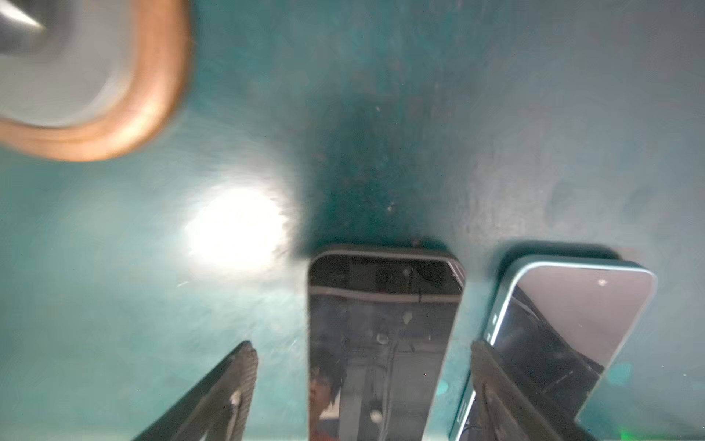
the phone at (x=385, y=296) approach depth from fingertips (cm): 2.7
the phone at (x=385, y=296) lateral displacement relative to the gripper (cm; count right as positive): +1.2
